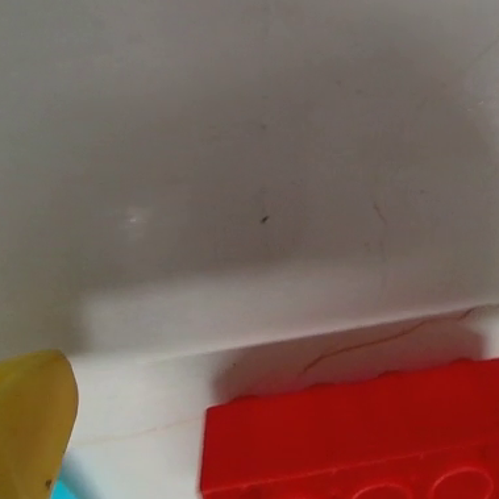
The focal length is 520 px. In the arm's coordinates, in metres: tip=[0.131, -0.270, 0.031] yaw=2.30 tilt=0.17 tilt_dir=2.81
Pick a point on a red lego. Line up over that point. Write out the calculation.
Red lego: at (373, 435)
Spot straight below the gripper: (302, 329)
Gap right in the image ≈ 0.010 m
Gap up in the image ≈ -0.011 m
Image right, in the arm's axes = (cos(yaw), sin(yaw)) = (cos(2.30), sin(2.30)) = (-0.666, 0.746)
Image up, in the arm's axes = (-sin(yaw), cos(yaw)) = (-0.746, -0.666)
Move = gap right × image right + gap up × image up = 0.010 × (-0.666, 0.746) + (-0.011) × (-0.746, -0.666) = (0.002, 0.015) m
New position = tip + move = (0.131, -0.270) + (0.002, 0.015) = (0.133, -0.255) m
Distance to move = √(0.002² + 0.015²) = 0.015 m
Lined up before the move (within 0.02 m)? 0.015 < 0.02, so yes
